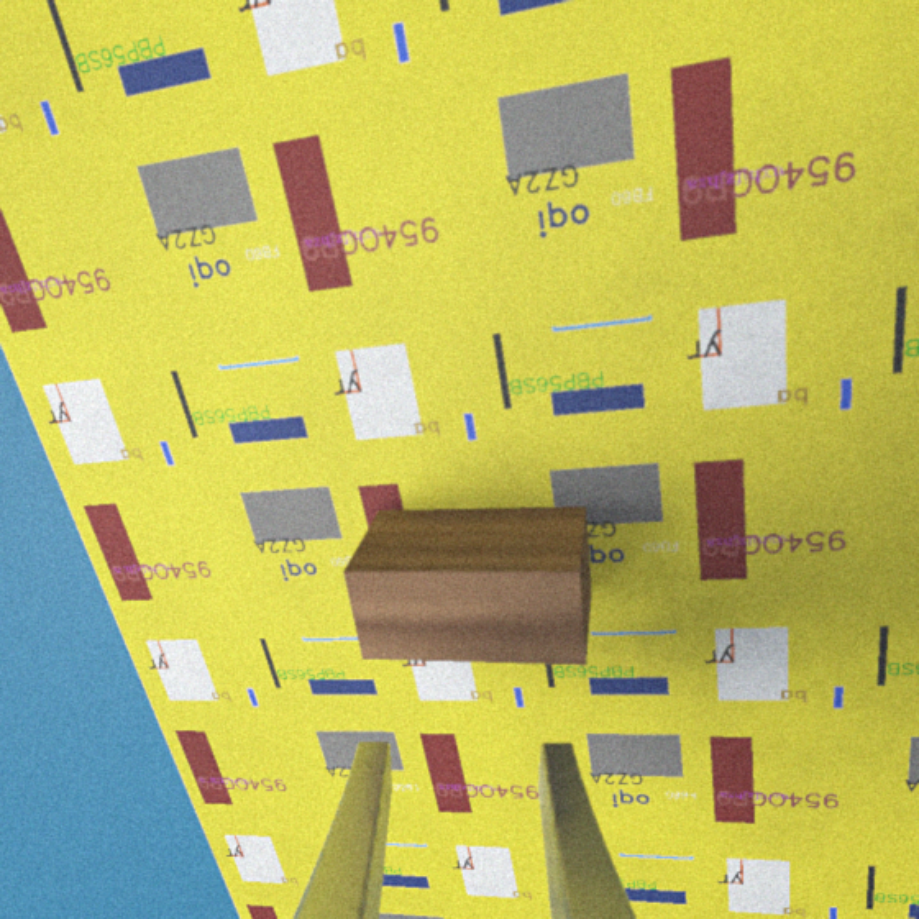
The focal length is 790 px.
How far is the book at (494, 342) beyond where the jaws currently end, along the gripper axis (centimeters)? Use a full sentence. To be level with the book at (494, 342), the gripper must still advance 2 cm.
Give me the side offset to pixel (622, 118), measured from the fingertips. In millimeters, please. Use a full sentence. Measured sideways from the fingers, the position of pixel (622, 118) is 21 mm to the right.
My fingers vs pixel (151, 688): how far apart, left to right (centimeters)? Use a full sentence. To line the gripper up with pixel (151, 688), it needs to move 7 cm to the left.
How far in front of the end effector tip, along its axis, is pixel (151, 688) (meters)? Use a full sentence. Along the tool axis, pixel (151, 688) sits beyond the tool tip by 0.04 m.
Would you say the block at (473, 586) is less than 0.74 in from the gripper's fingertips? No
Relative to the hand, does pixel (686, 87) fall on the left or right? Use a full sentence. With the gripper as reference, pixel (686, 87) sits to the right.
